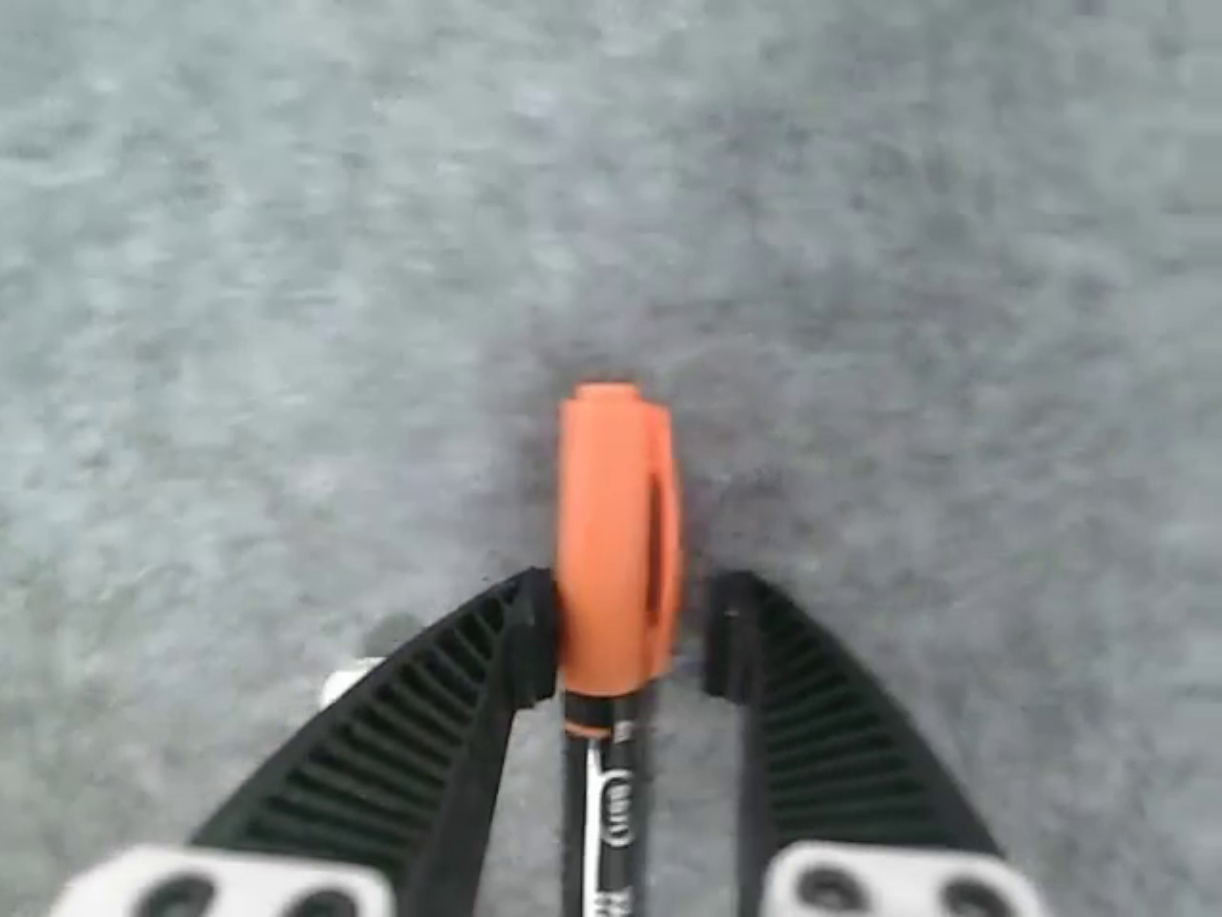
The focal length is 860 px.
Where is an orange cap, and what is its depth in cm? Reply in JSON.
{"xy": [617, 545], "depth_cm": 11.3}
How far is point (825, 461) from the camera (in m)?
0.123
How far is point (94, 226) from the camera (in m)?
0.124
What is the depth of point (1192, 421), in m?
0.120
